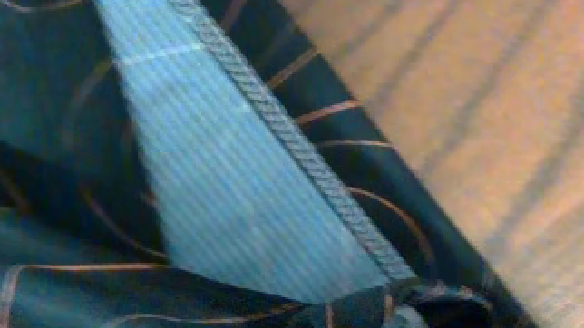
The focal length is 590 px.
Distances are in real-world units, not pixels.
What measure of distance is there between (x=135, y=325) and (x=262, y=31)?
73 millimetres

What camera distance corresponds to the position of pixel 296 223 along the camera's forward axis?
13.6cm

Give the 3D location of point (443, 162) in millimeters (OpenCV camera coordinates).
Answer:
(36, 0, 139)

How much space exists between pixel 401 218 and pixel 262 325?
4.1cm

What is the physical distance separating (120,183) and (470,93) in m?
0.08

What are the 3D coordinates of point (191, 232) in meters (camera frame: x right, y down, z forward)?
(-0.023, 0.016, 0.138)

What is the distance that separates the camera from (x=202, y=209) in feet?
0.45

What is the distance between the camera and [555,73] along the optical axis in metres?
0.14

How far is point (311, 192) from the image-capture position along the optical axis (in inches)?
5.32

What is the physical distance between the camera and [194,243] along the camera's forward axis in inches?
5.43

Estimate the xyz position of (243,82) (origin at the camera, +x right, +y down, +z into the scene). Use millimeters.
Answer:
(-11, -18, 135)

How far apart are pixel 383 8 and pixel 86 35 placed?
0.07 meters

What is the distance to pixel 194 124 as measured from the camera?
0.14m

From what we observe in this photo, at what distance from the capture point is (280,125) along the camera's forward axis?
13.5 cm

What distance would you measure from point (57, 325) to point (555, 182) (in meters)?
0.12

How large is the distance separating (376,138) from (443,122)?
16 mm

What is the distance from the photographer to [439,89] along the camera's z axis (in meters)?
0.14

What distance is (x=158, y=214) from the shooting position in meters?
0.14
